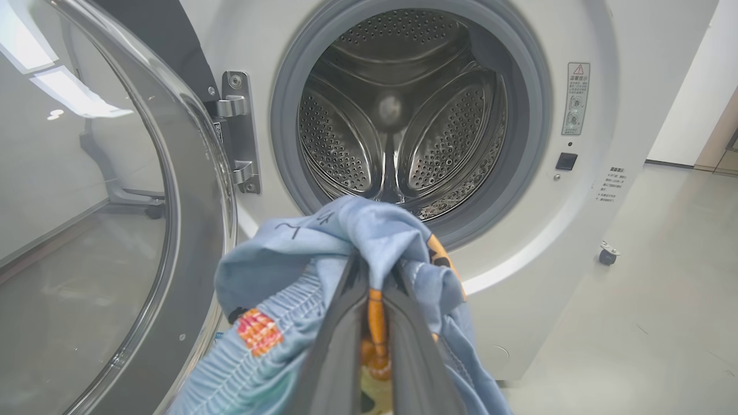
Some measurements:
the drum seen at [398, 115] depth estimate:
593 mm
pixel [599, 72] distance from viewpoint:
294 mm
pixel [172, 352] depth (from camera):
195 mm
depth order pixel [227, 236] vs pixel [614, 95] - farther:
pixel [614, 95]
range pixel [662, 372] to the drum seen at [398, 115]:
846 mm
